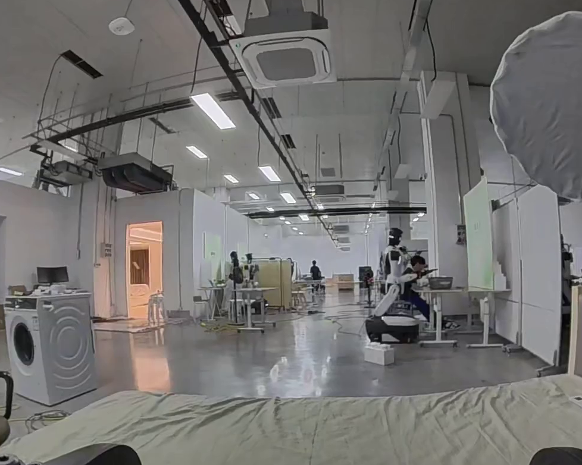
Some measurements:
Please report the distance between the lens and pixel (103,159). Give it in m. 6.513 m
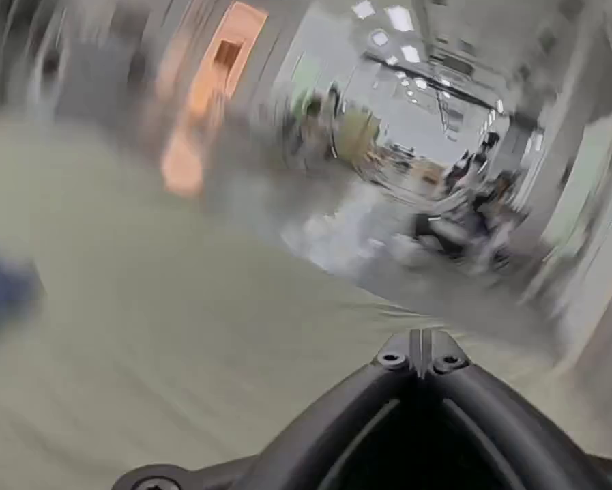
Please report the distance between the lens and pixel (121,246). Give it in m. 0.816 m
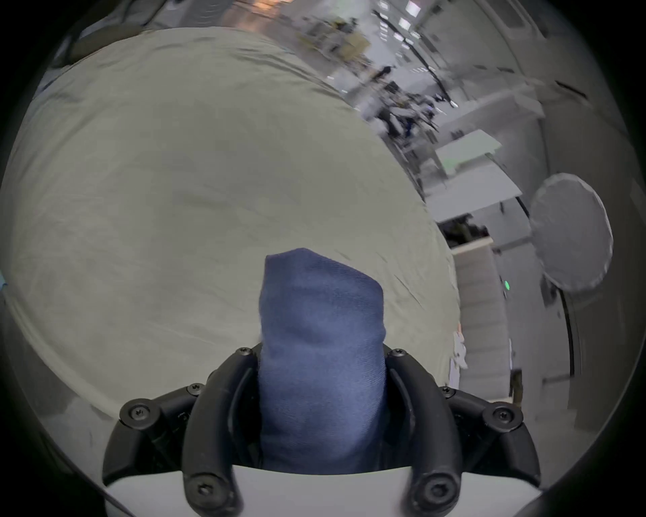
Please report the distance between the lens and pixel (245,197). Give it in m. 0.230 m
